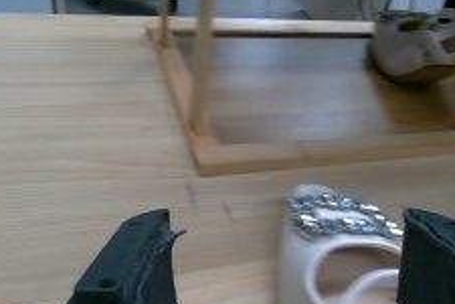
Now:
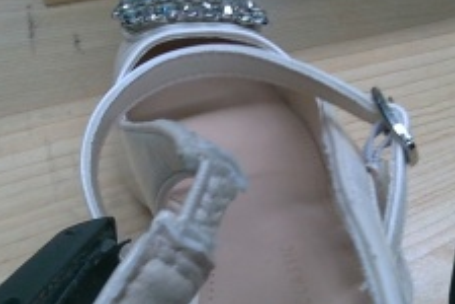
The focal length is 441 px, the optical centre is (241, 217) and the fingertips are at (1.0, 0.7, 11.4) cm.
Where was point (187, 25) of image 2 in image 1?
[352, 236]
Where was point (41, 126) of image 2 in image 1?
[212, 284]
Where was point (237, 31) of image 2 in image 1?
[384, 243]
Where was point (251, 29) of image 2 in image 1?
[390, 239]
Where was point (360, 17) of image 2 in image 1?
[436, 209]
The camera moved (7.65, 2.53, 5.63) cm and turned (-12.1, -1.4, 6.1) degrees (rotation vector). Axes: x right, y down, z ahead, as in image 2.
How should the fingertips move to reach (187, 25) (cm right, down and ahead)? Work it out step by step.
Match in image 1: (352, 236)
Lens distortion: small
Without the rotation = (352, 236) rotated by (12.1, 1.4, -6.1) degrees = (362, 129)
Disparity in x = 362 - 187 = 175 px
Pixels from centre = 362 - 241 = 121 px
Depth = (focal length * move right - pixels from centre * move ahead) / disparity = (441 * 7.65 - 121 * 5.63) / 175 = (3373.65 - 681.23) / 175 = 2692.42 / 175 = 15.4 cm
Right of the camera = (x - centre x) * depth / focal length = (187 - 241) * 15.4 / 441 = -1.9 cm
Down from the camera = (y - centre y) * depth / focal length = (25 - 217) * 15.4 / 441 = -6.7 cm
Offset = (right, down, depth) - fingertips = (-1.9, -6.7, 15.4) - (1.0, 0.7, 11.4) = (-2.9, -7.4, 4.0) cm
Is that point where the fingertips would close? no
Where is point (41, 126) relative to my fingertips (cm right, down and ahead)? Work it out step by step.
Match in image 1: (212, 284)
Lens distortion: small
Without the rotation = (212, 284) rotated by (12.1, 1.4, -6.1) degrees = (225, 193)
Disparity in x = 225 - 41 = 184 px
Pixels from centre = 225 - 241 = -16 px
Depth = (focal length * move right - pixels from centre * move ahead) / disparity = (441 * 7.65 - (-16) * 5.63) / 184 = (3373.65 - (-90.08)) / 184 = 3463.73 / 184 = 18.8 cm
Right of the camera = (x - centre x) * depth / focal length = (41 - 241) * 18.8 / 441 = -8.5 cm
Down from the camera = (y - centre y) * depth / focal length = (126 - 217) * 18.8 / 441 = -3.9 cm
Offset = (right, down, depth) - fingertips = (-8.5, -3.9, 18.8) - (1.0, 0.7, 11.4) = (-9.5, -4.6, 7.4) cm
Is that point where the fingertips would close? no
